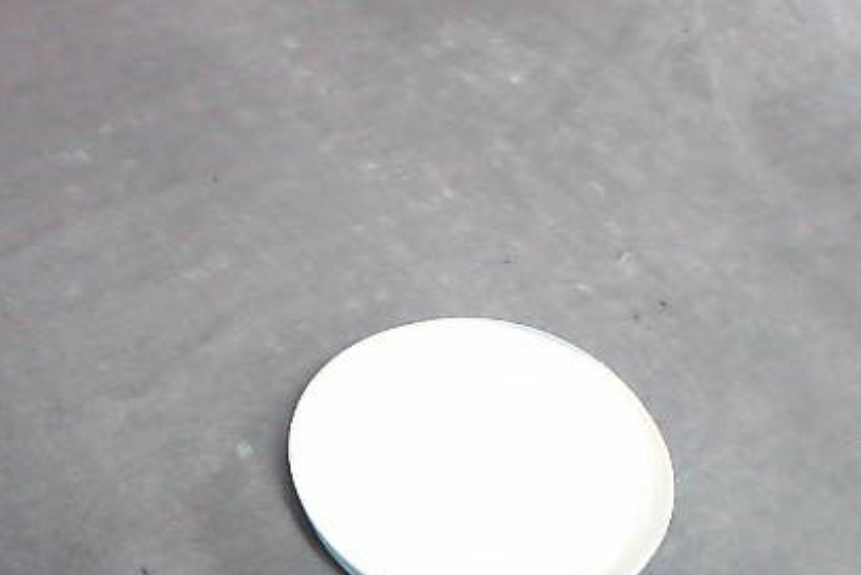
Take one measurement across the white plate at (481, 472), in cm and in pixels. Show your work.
Physical span ≈ 20.5 cm
Edges: (293, 473), (672, 473)
Span in pixels = 672 - 293 = 379 px
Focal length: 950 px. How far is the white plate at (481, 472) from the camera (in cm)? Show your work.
Distance = focal length * physical span / span in pixels = 950 * 20.5 / 379 = 51.4 cm
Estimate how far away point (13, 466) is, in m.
0.489
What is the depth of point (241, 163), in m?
0.655
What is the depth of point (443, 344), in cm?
55.6
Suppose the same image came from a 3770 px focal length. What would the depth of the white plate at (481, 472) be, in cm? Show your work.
Distance = focal length * physical span / span in pixels = 3770 * 20.5 / 379 = 203.9 cm
